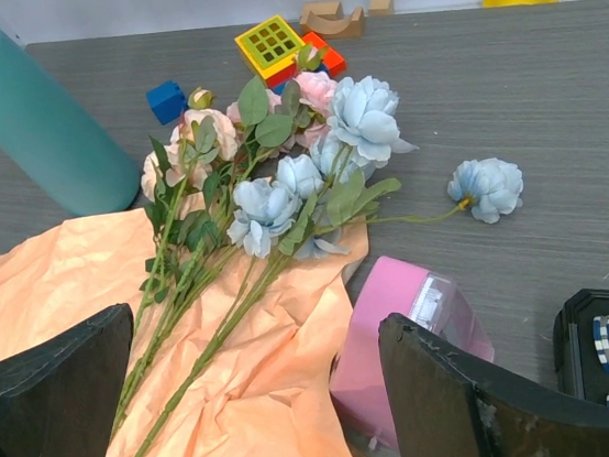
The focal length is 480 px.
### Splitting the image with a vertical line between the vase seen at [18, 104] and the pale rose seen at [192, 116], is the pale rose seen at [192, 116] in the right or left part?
Right

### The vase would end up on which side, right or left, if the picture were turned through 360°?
Left

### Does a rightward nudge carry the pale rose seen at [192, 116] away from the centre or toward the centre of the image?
Toward the centre

